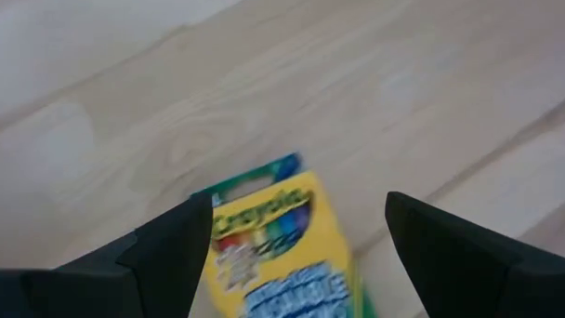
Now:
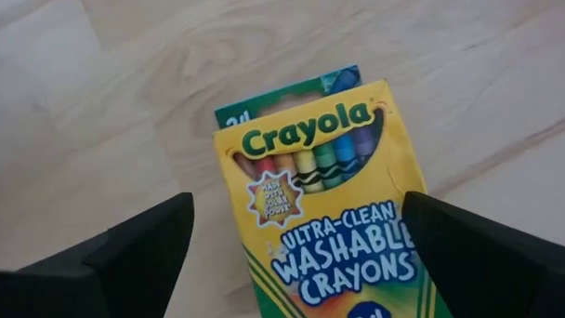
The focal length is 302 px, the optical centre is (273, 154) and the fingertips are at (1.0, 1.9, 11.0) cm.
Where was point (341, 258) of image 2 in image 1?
[290, 310]
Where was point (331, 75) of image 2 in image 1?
[278, 162]
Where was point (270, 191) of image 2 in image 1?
[233, 262]
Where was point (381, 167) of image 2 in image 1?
[315, 235]
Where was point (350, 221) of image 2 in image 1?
[294, 281]
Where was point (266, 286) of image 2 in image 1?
out of view
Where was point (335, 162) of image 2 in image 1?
[280, 235]
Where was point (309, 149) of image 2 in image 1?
[261, 226]
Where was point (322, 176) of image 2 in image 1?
[272, 246]
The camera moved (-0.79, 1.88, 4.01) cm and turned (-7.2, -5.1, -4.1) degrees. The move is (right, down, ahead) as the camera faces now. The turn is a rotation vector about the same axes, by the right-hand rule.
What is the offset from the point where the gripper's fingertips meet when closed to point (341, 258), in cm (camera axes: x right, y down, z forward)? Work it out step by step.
In image 1: (290, 310)
Lens distortion: small
With the camera's turn undone = (290, 310) rotated by (7.2, 5.1, 4.1) degrees = (306, 267)
Parallax in x = 306 - 341 = -35 px
Pixels from centre = 306 - 273 = 33 px
Depth = (focal length * move right - pixels from centre * move ahead) / parallax = (302 * (-0.79) - 33 * 4.01) / (-35) = (-238.58 - 132.33) / (-35) = -370.91 / (-35) = 10.6 cm
Right of the camera = (x - centre x) * depth / focal length = (341 - 273) * 10.6 / 302 = 2.4 cm
Down from the camera = (y - centre y) * depth / focal length = (258 - 154) * 10.6 / 302 = 3.7 cm
From the fingertips = (right, down, depth) - fingertips = (2.4, 3.7, 10.6) - (1.0, 1.9, 11.0) = (1.4, 1.8, -0.4) cm
Would the fingertips close on that exact spot? maybe
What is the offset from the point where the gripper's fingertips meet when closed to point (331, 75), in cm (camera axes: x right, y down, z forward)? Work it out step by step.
In image 1: (278, 162)
Lens distortion: small
With the camera's turn undone = (278, 162) rotated by (7.2, 5.1, 4.1) degrees = (306, 125)
Parallax in y = 125 - 75 = 50 px
Pixels from centre = 125 - 154 = -29 px
Depth = (focal length * move down - pixels from centre * move ahead) / parallax = (302 * 1.88 - (-29) * 4.01) / 50 = (567.76 - (-116.29)) / 50 = 684.05 / 50 = 13.7 cm
Right of the camera = (x - centre x) * depth / focal length = (331 - 273) * 13.7 / 302 = 2.6 cm
Down from the camera = (y - centre y) * depth / focal length = (75 - 154) * 13.7 / 302 = -3.6 cm
From the fingertips = (right, down, depth) - fingertips = (2.6, -3.6, 13.7) - (1.0, 1.9, 11.0) = (1.6, -5.5, 2.7) cm
Would the fingertips close on that exact spot? no
